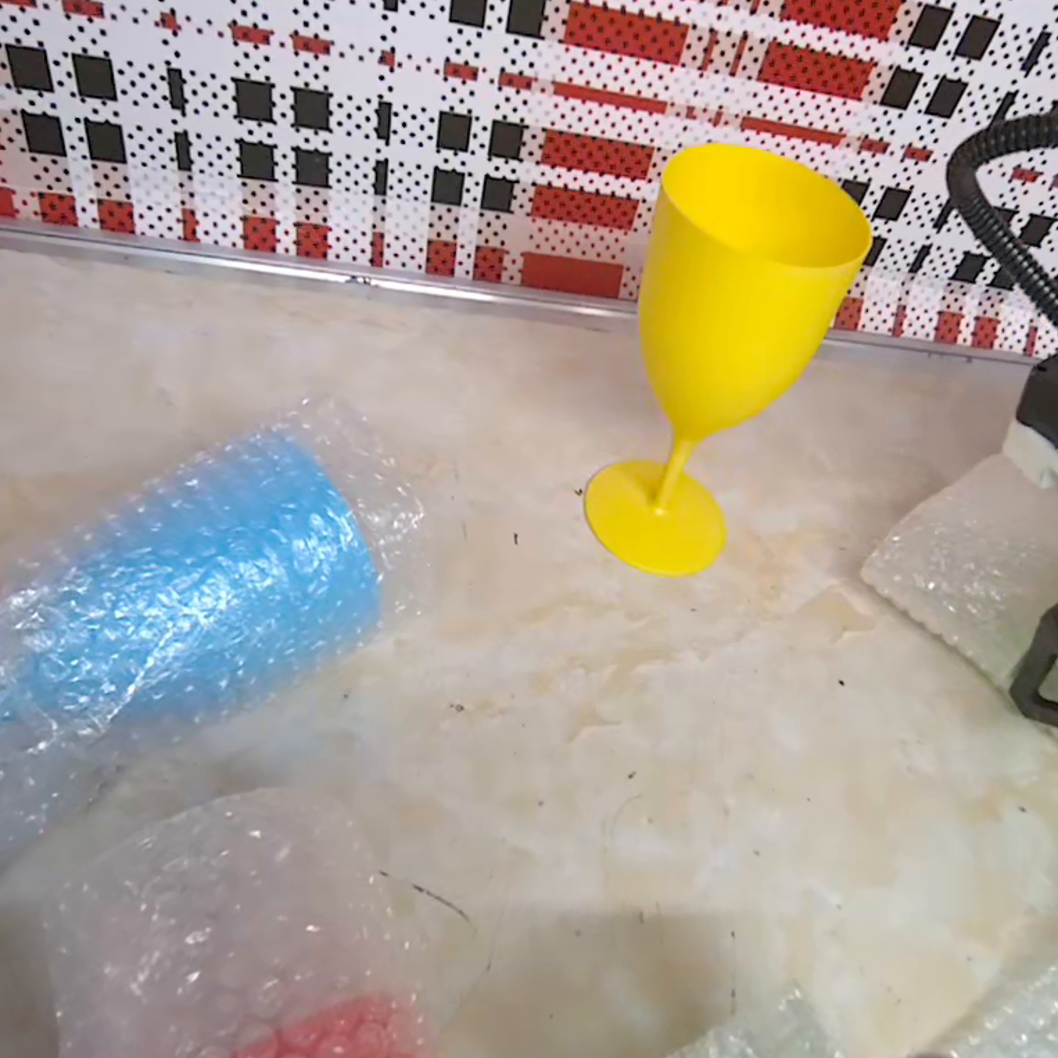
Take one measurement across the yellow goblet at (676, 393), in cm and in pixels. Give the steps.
Real size: about 18.4 cm
Opposite edges: (603, 543), (790, 161)
Apparent size = sqrt((790 - 603)^2 + (543 - 161)^2) = 425 px
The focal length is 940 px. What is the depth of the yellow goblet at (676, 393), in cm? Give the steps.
Distance from the camera = focal length * real size / apparent size = 940 * 18.4 / 425 = 40.7 cm
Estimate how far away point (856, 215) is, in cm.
37.4
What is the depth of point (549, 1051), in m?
0.318
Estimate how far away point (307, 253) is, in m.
0.588
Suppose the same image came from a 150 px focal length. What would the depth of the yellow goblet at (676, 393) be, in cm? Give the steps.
Distance from the camera = focal length * real size / apparent size = 150 * 18.4 / 425 = 6.5 cm
